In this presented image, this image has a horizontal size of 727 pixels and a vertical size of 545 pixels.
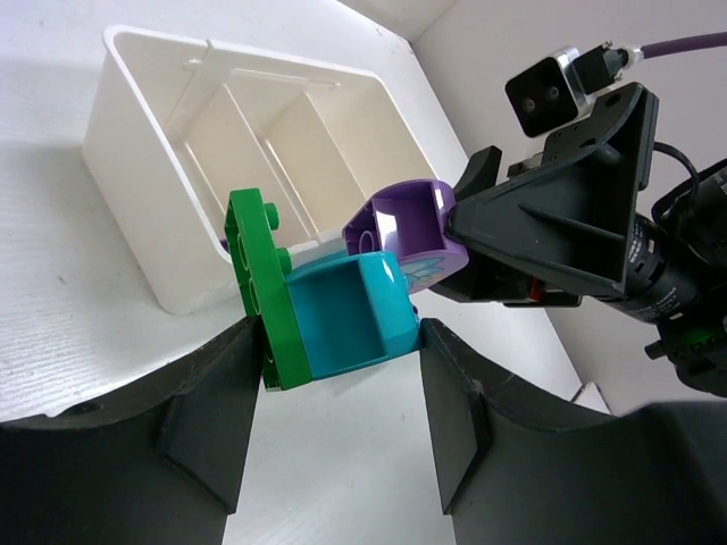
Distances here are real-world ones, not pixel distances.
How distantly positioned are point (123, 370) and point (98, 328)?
2.7 centimetres

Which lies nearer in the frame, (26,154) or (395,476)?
(26,154)

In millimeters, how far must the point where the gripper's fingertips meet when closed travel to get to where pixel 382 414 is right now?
240

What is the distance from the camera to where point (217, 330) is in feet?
0.965

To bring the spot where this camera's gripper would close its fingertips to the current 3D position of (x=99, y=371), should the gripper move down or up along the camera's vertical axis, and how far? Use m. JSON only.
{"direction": "down", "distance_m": 0.033}

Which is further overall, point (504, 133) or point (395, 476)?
point (504, 133)

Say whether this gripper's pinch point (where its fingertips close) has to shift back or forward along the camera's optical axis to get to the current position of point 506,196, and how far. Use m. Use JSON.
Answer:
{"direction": "forward", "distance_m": 0.037}

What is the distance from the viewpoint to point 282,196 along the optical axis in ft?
0.966

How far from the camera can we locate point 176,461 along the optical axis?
0.076 m

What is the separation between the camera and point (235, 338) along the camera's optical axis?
0.120 metres

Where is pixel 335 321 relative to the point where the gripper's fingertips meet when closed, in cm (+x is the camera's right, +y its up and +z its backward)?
(-0.3, 0.3, 1.6)

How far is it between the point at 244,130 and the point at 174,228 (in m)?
0.103

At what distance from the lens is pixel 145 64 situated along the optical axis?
0.814 ft

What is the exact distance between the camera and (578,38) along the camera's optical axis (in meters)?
0.706

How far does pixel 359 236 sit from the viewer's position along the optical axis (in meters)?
0.190

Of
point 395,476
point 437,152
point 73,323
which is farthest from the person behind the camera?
point 437,152

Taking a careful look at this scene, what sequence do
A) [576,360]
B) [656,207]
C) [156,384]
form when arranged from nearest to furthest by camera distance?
[156,384], [656,207], [576,360]

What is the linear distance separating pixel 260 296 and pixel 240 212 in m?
0.028

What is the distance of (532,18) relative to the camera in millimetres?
743

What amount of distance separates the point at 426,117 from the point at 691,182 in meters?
0.543

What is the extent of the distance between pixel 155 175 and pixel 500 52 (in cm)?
74.4

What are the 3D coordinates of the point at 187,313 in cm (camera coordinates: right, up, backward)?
(-11.4, -2.2, -28.3)

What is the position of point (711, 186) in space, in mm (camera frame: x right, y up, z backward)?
(186, 49, -236)

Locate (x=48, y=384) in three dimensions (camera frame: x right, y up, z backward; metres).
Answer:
(-0.156, -0.052, -0.215)

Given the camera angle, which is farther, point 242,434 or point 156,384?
point 242,434

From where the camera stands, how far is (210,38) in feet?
1.382
